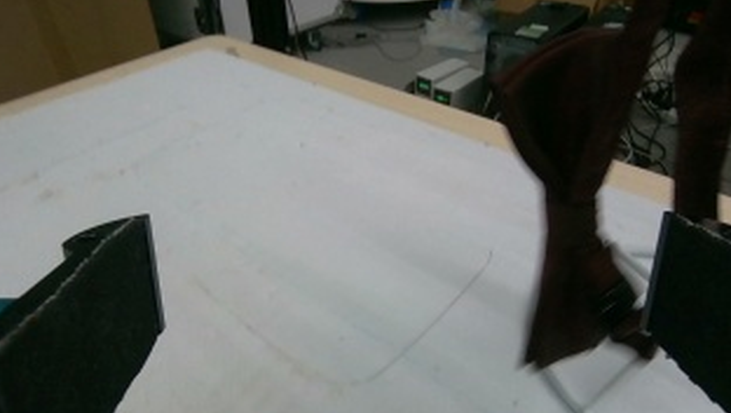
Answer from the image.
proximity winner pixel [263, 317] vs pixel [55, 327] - Pixel [55, 327].
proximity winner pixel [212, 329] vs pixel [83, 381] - Pixel [83, 381].
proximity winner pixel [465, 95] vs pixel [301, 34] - Pixel [465, 95].
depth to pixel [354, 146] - 411 millimeters.
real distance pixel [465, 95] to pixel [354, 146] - 1406 millimeters.
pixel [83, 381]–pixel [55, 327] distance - 10 millimeters.
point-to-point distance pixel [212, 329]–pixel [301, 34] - 2523 millimeters.
